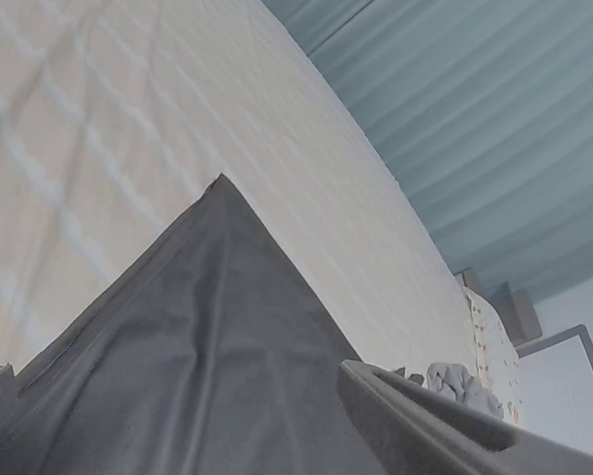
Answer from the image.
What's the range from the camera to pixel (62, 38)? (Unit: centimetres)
29.2 cm
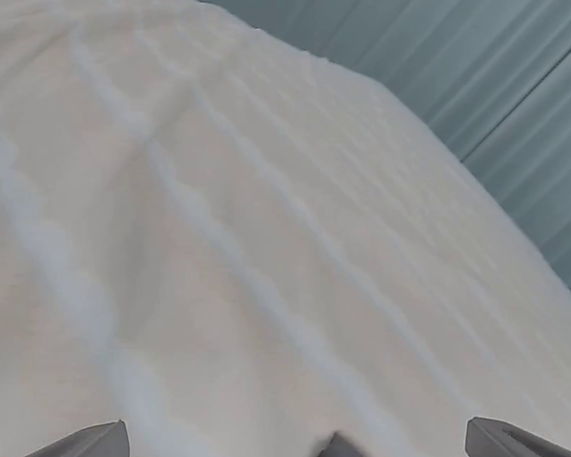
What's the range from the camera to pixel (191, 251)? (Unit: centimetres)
15.8 cm
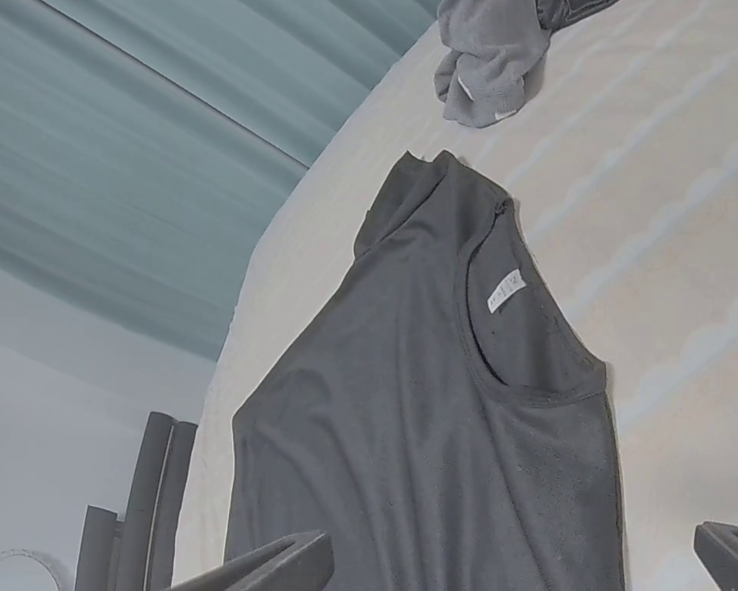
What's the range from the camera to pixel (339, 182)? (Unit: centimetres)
89.7 cm
